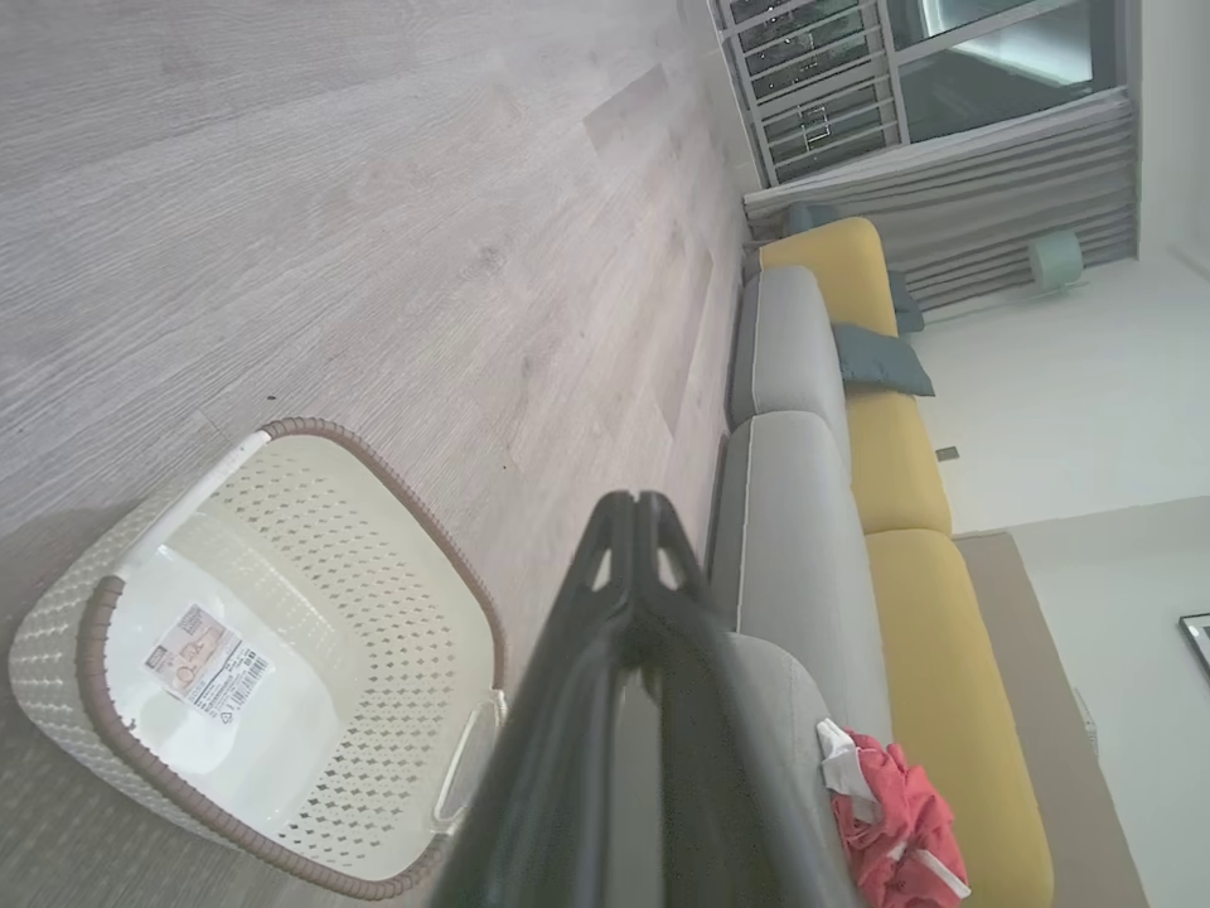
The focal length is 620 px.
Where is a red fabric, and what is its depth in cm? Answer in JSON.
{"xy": [927, 824], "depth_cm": 63.3}
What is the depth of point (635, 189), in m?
1.762
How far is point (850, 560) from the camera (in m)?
1.529
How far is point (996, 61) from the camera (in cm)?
375.5
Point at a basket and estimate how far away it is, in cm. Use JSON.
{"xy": [260, 645], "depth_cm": 48.8}
